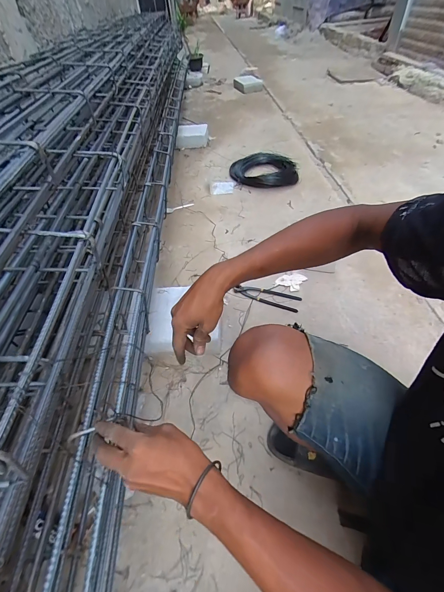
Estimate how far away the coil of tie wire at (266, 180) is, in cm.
144.0
